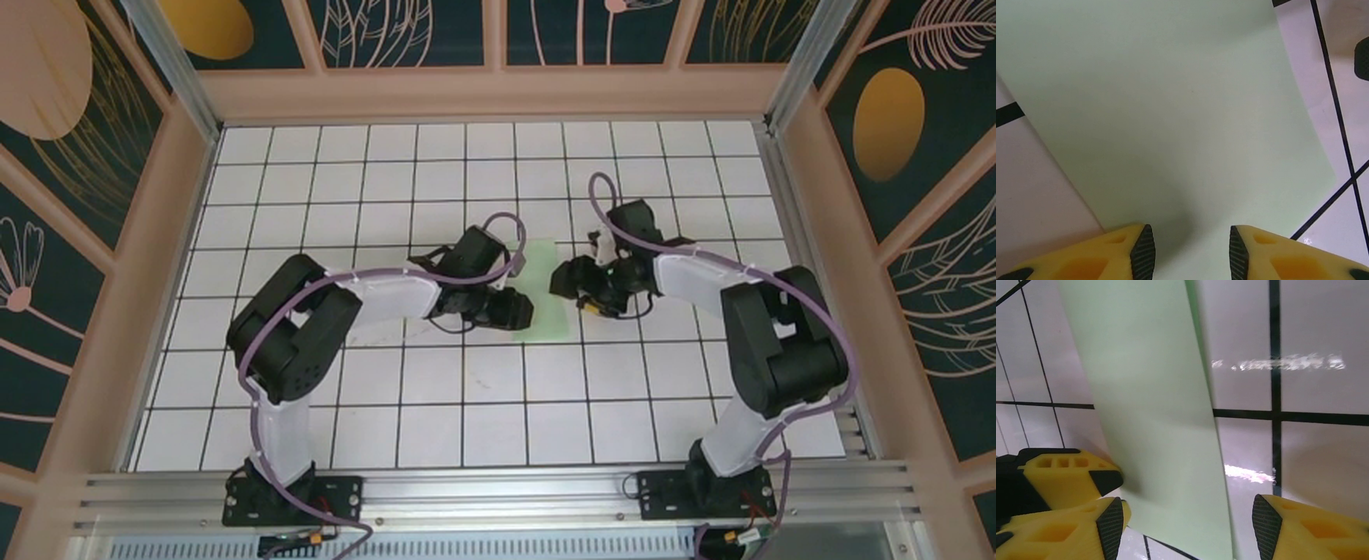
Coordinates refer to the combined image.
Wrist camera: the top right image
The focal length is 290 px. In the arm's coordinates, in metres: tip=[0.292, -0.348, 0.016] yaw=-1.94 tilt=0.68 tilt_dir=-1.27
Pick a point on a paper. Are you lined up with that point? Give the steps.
Paper: pixel (1143, 79)
Going straight down, the gripper lands at: (1177, 229)
Offset right in the image: about -0.013 m
Offset up in the image: about 0.051 m
Image right, in the arm's axes = (cos(yaw), sin(yaw)) = (cos(-1.94), sin(-1.94)) = (-0.361, -0.933)
Image up, in the arm's axes = (-sin(yaw), cos(yaw)) = (0.933, -0.361)
Move = offset right * image right + offset up * image up = -0.013 * (-0.361, -0.933) + 0.051 * (0.933, -0.361) = (0.052, -0.006) m
Goal = tip + move = (0.292, -0.348) + (0.052, -0.006) = (0.344, -0.354) m
Length of the move = sqrt(0.052^2 + (-0.006)^2) = 0.052 m
Lined up (within 0.02 m)? 0.052 >= 0.02, so no
